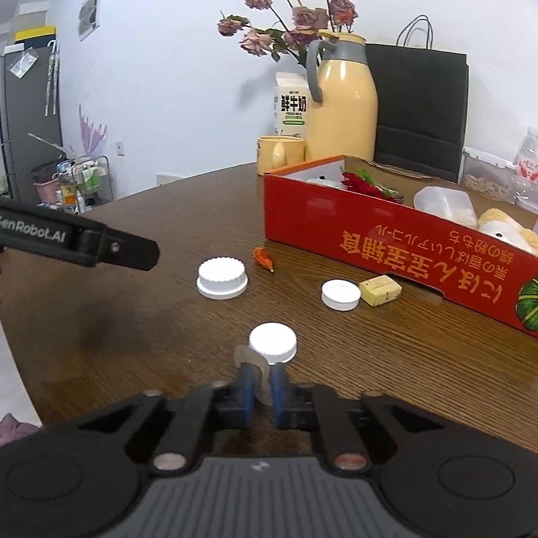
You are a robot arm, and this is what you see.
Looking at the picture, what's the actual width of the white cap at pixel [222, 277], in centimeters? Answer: 3.9
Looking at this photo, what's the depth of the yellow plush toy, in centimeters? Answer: 23.4
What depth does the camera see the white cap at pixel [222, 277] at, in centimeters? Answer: 23.5
